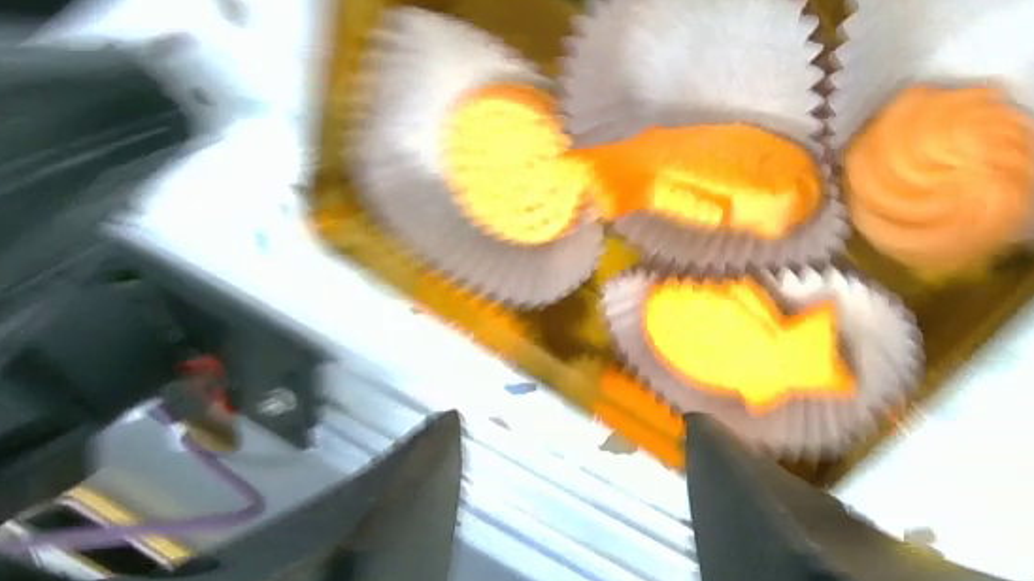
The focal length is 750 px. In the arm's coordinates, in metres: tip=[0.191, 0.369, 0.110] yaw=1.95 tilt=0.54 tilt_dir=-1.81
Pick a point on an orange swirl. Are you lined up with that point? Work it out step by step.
Orange swirl: pixel (948, 168)
Spot straight below the gripper: (693, 272)
Gap right in the image ≈ 0.056 m
Gap up in the image ≈ 0.043 m
Image right, in the arm's axes = (cos(yaw), sin(yaw)) = (cos(1.95), sin(1.95)) = (-0.370, 0.929)
Image up, in the arm's axes = (-sin(yaw), cos(yaw)) = (-0.929, -0.370)
Move = gap right × image right + gap up × image up = 0.056 × (-0.370, 0.929) + 0.043 × (-0.929, -0.370) = (-0.061, 0.036) m
Goal = tip + move = (0.191, 0.369) + (-0.061, 0.036) = (0.130, 0.405) m
Distance to move = √((-0.061)² + 0.036²) = 0.071 m
Lined up (within 0.02 m)? 0.071 ≥ 0.02, so no
